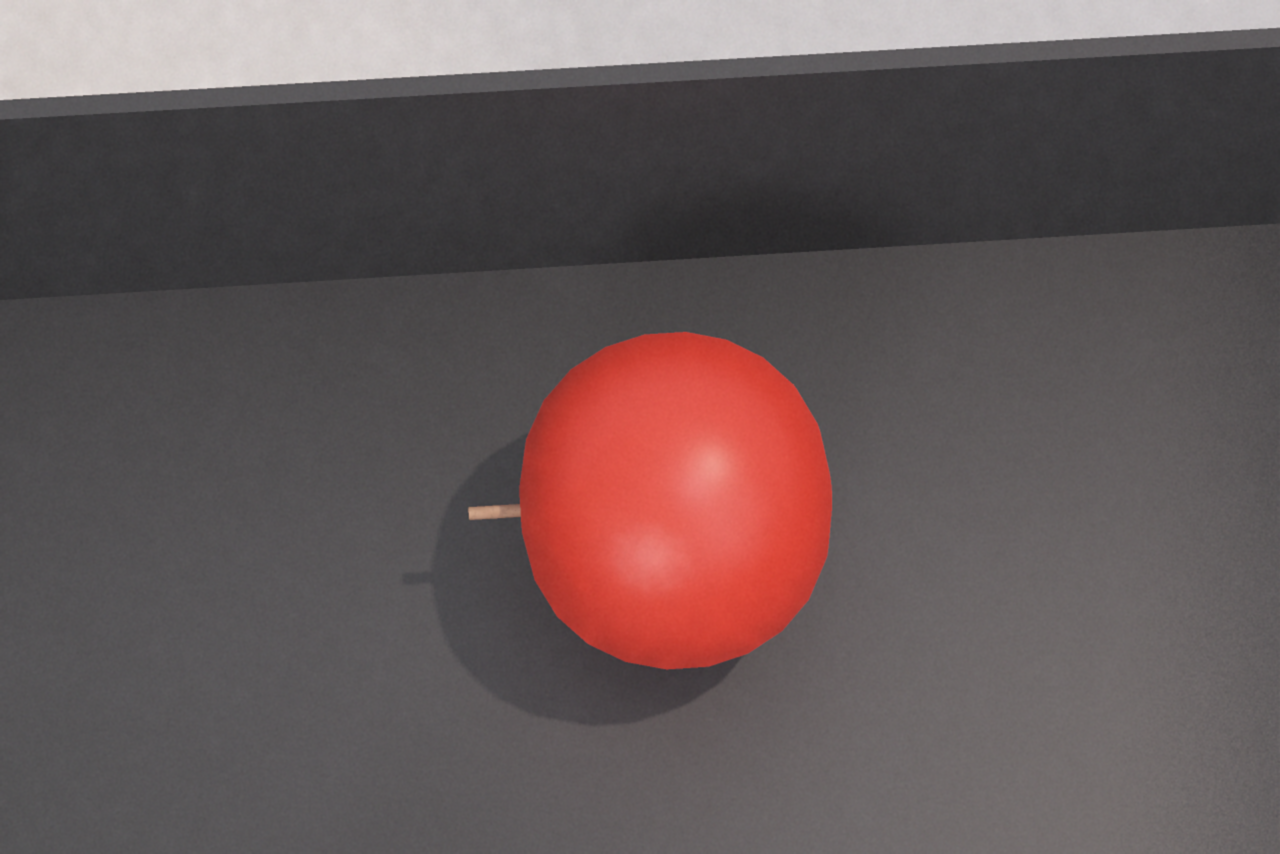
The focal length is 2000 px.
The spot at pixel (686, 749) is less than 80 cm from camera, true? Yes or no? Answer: Yes
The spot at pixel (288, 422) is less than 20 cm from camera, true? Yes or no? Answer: No
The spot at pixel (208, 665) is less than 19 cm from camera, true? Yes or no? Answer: No
